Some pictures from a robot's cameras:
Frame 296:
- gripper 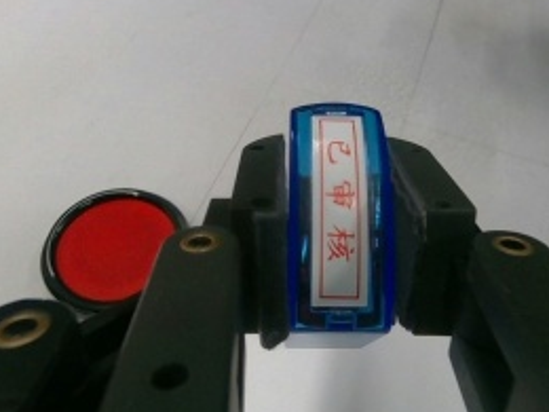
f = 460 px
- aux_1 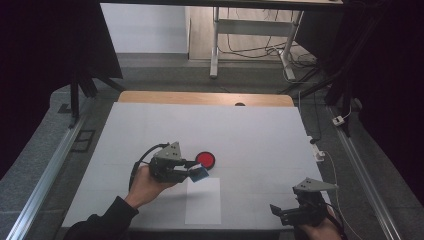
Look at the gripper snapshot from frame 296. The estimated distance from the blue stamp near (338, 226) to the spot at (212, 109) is 21.6 centimeters.
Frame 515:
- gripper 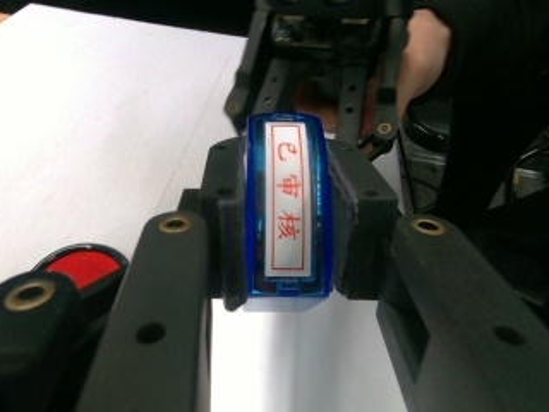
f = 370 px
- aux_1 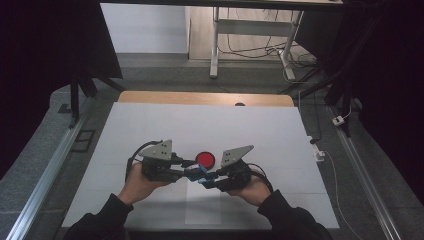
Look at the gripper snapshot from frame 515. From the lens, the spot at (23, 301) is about 6.0 centimeters away.
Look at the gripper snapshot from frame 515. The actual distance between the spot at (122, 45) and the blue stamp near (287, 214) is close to 45.1 centimeters.
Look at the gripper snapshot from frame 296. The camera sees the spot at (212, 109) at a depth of 29.6 centimeters.
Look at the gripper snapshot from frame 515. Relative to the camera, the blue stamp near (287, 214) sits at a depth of 9.9 centimeters.
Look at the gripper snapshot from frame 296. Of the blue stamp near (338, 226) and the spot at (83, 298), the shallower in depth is the blue stamp near (338, 226).
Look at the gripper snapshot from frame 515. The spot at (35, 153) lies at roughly 31.5 centimeters from the camera.
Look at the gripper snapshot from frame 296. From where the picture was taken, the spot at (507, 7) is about 38.3 centimeters away.
